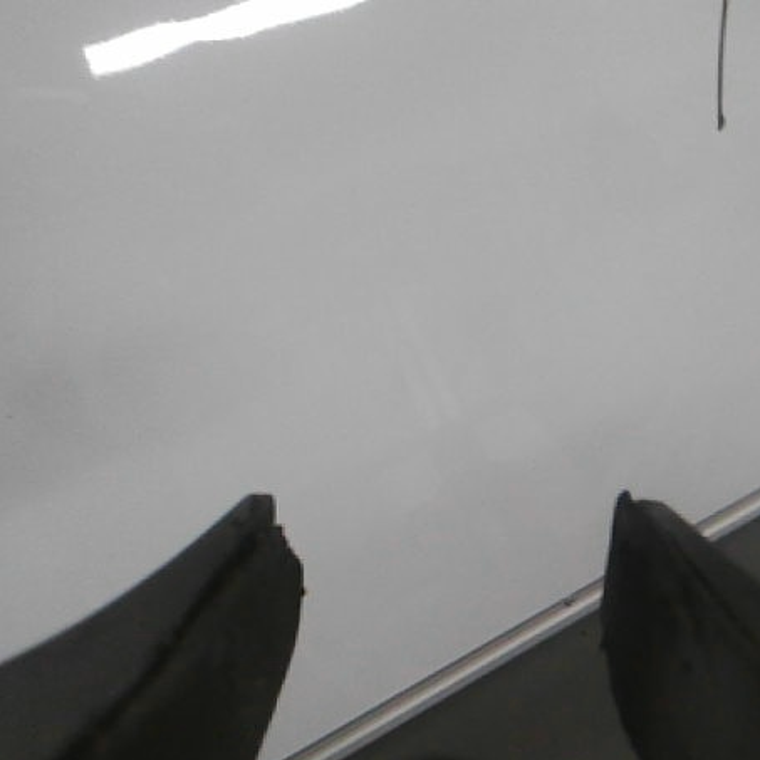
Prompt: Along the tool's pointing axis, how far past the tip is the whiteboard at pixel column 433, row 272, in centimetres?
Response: 26.1

